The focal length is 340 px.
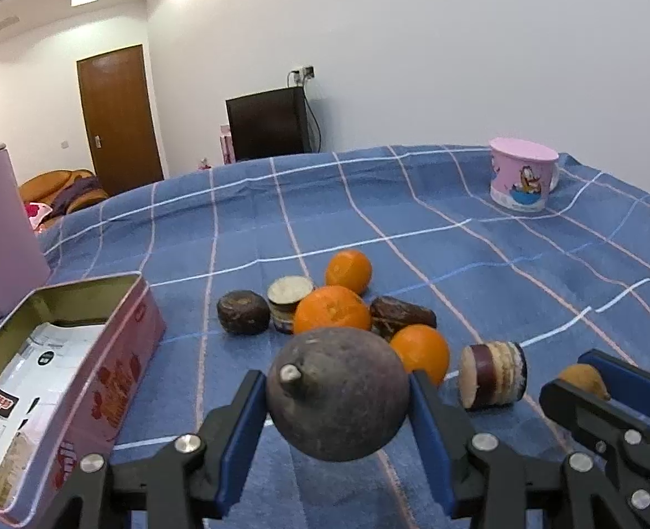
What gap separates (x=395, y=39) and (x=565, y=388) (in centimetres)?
142.4

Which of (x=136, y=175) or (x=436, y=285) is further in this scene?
(x=136, y=175)

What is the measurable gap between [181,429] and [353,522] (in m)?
0.104

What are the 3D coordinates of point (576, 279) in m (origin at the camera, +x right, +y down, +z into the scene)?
(0.225, 0.009, 0.242)

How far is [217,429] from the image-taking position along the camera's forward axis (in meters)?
0.081

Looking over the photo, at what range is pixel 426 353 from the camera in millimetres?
161

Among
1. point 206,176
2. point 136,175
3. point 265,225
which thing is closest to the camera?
point 265,225

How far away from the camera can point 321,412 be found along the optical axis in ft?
0.297

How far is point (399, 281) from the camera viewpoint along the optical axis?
0.270m

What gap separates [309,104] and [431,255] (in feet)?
5.305

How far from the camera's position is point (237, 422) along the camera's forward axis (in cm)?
8.5

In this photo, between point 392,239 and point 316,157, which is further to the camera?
point 316,157

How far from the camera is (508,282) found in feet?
0.810

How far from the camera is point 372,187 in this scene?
0.450 metres

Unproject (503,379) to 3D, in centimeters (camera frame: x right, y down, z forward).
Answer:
(8.6, 5.4, 13.9)

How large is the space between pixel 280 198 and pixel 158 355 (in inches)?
10.75

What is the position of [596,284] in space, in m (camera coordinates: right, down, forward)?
(0.245, 0.012, 0.234)

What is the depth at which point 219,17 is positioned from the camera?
1.934m

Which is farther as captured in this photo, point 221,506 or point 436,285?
point 436,285

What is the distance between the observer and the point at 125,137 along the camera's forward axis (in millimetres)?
3463

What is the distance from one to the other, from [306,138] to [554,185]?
1.373 m

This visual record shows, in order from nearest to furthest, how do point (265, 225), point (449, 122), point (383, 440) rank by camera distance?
1. point (383, 440)
2. point (265, 225)
3. point (449, 122)

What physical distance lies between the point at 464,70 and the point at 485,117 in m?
0.192
